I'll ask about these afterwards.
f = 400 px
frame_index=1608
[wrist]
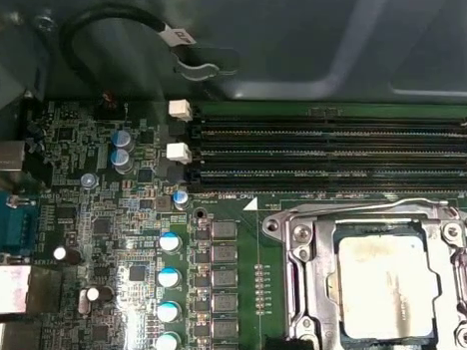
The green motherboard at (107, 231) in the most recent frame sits one hundred seventy-eight millimetres from the camera.
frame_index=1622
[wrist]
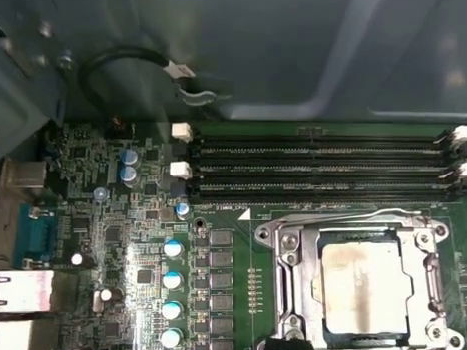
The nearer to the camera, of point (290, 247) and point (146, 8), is point (146, 8).
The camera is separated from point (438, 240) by two hundred millimetres.
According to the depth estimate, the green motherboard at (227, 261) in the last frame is one hundred ninety-two millimetres from the camera.
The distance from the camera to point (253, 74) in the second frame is one hundred eighty-eight millimetres.
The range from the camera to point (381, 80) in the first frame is one hundred eighty-five millimetres.
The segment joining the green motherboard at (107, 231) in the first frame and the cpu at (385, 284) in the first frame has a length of one hundred twenty-four millimetres.
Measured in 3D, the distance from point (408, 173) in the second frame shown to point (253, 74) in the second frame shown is ninety-nine millimetres.
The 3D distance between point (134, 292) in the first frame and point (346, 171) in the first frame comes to one hundred eleven millimetres.
